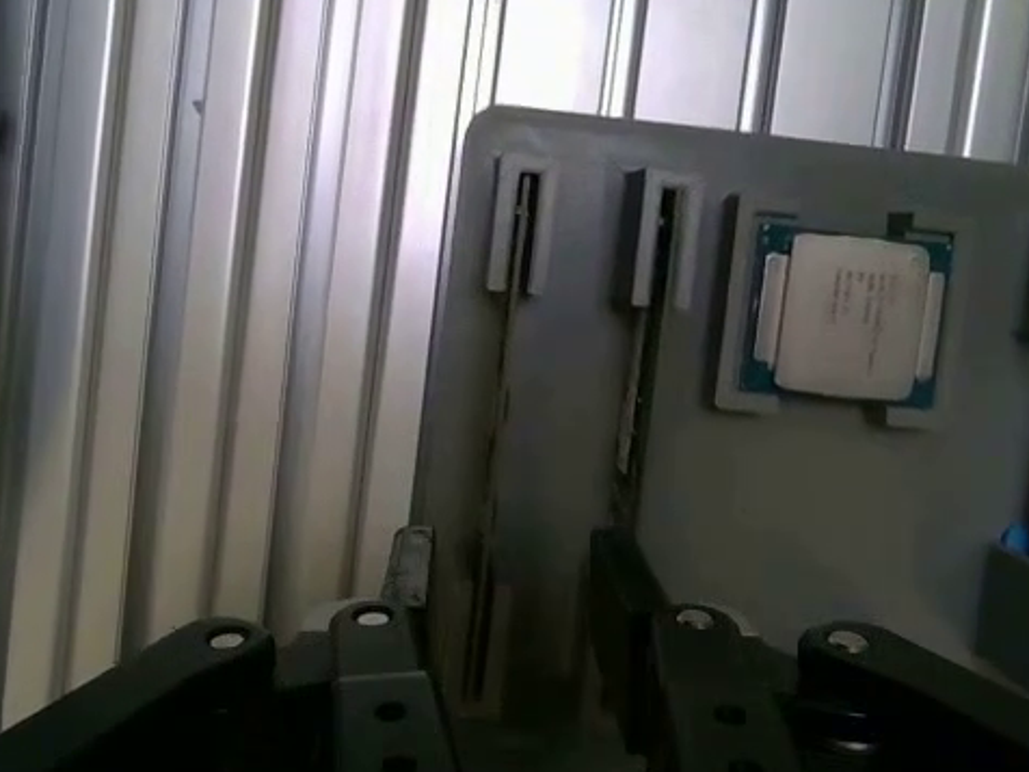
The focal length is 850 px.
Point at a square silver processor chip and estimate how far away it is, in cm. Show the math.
Pixel: (852, 305)
Opposite edges: (843, 397), (860, 238)
Apparent span = √((860 - 843)² + (397 - 238)²) = 160 px
Physical span ≈ 4.2 cm
Distance from the camera = focal length × physical span / apparent span = 850 × 4.2 / 160 = 22.3 cm
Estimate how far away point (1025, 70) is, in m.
0.245
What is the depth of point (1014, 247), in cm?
23.7
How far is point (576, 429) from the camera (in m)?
0.237
